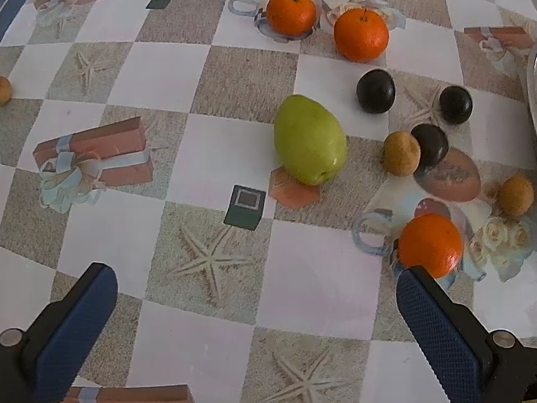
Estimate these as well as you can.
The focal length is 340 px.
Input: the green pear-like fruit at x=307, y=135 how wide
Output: The green pear-like fruit at x=307, y=135 has a width of 4.8 centimeters.
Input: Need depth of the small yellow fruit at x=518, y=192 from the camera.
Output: The z-distance from the camera to the small yellow fruit at x=518, y=192 is 17.1 centimeters.
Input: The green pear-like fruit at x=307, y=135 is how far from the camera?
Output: The camera sees the green pear-like fruit at x=307, y=135 at a depth of 17.7 centimeters.
